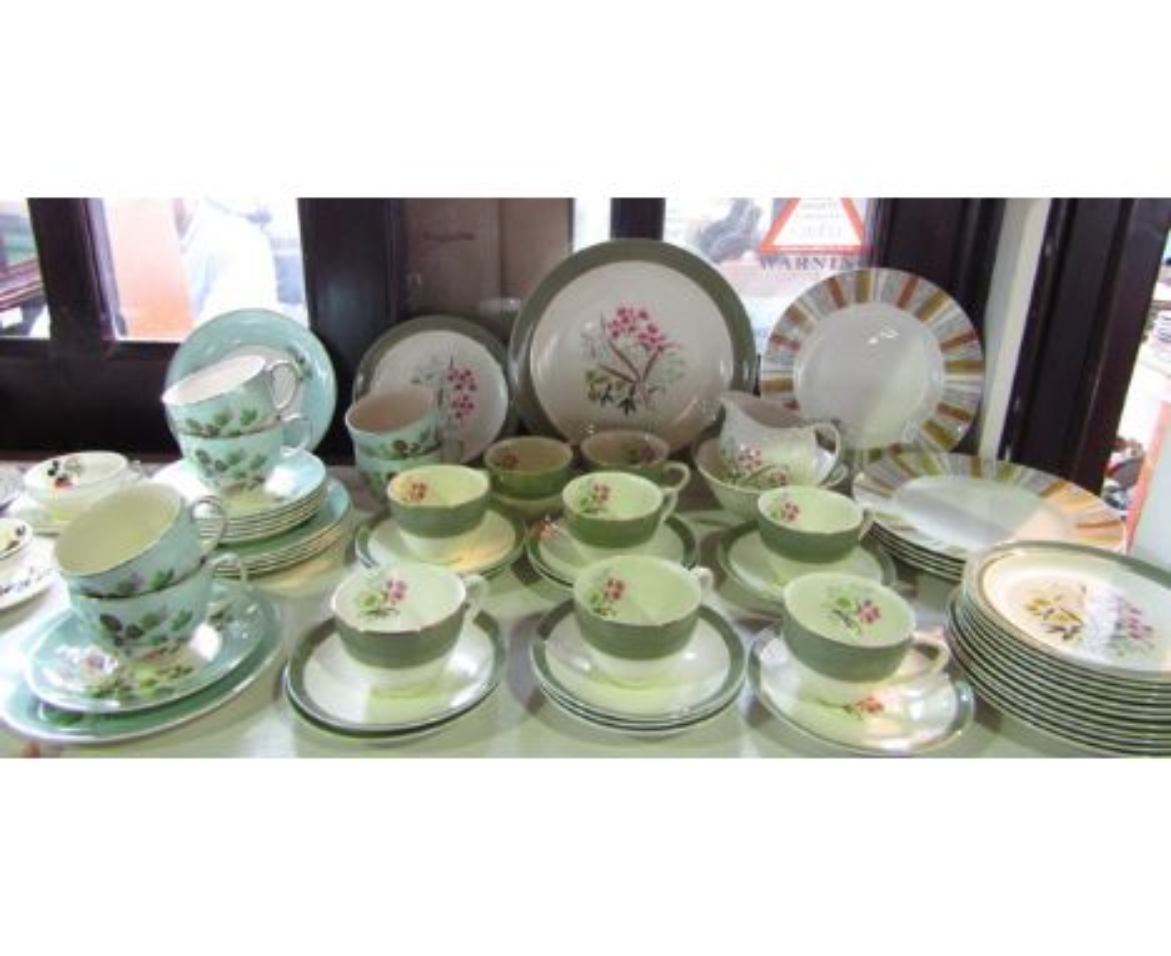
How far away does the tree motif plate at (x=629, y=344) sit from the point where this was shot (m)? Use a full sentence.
The tree motif plate at (x=629, y=344) is at a depth of 1.265 m.
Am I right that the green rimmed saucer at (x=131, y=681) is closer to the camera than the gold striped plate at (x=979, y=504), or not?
yes
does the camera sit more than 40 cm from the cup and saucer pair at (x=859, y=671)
yes
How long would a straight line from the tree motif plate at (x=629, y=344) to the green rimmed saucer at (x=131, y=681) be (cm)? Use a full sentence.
distance from the tree motif plate at (x=629, y=344) to the green rimmed saucer at (x=131, y=681) is roughly 52.1 cm
